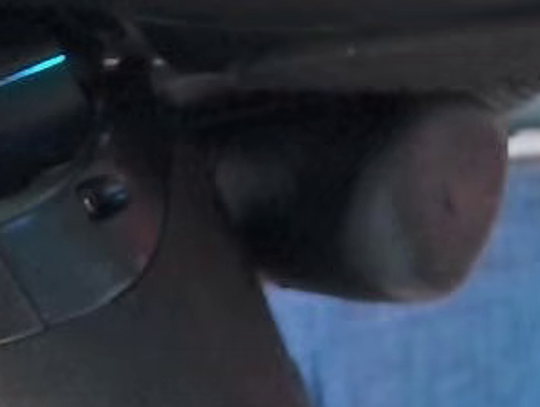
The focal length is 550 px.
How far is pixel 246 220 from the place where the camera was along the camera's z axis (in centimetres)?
7.7

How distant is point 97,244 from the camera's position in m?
0.052

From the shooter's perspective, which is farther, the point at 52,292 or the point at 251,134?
the point at 251,134

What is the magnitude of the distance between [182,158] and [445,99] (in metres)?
0.032

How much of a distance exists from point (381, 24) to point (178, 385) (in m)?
0.038

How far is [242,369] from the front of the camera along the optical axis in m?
0.058

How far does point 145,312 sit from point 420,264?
35 mm

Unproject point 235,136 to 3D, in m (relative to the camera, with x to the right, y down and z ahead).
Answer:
(-0.005, -0.009, 0.079)

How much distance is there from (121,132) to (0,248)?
0.051 ft

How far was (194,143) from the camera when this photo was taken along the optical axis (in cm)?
7.0

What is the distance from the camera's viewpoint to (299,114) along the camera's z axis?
7.6 cm

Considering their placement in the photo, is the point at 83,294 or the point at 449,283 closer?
the point at 83,294

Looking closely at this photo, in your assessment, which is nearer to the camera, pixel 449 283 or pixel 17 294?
pixel 17 294

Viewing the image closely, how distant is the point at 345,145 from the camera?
0.235 feet

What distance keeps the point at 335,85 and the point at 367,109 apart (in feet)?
0.040

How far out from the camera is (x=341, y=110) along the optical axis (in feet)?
0.239

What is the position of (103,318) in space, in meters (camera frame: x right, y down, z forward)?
(-0.016, 0.011, 0.053)

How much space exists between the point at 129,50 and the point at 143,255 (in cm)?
2.0

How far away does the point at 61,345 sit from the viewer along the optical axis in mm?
53

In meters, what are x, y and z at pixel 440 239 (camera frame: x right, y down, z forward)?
(0.022, 0.005, 0.070)

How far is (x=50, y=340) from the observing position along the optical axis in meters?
0.053
